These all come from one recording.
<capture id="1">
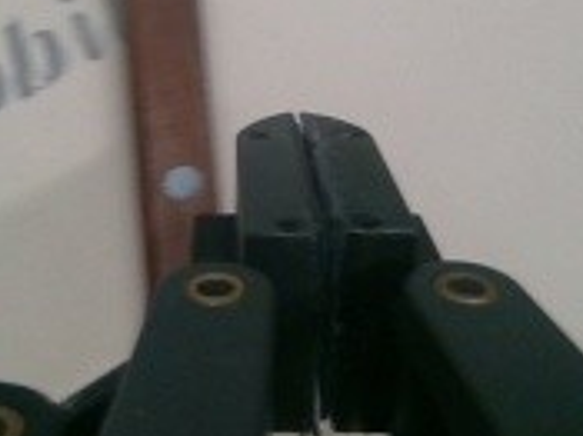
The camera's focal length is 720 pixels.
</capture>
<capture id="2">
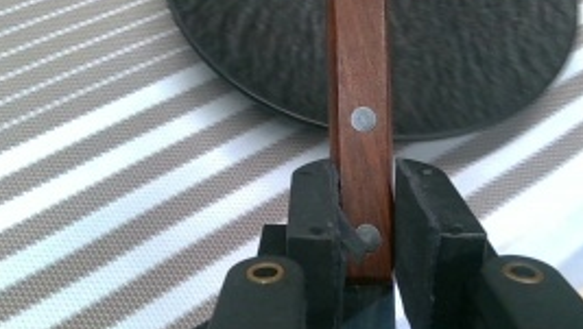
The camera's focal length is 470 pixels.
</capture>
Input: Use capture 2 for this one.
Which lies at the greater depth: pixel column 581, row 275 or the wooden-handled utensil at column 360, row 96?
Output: Pixel column 581, row 275
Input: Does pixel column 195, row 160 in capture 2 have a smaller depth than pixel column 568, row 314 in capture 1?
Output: No
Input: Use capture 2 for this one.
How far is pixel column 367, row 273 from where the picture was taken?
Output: 95 mm
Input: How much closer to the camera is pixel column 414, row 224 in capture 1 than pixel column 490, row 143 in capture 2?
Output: 136 mm
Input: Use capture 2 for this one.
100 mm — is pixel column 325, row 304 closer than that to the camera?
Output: Yes
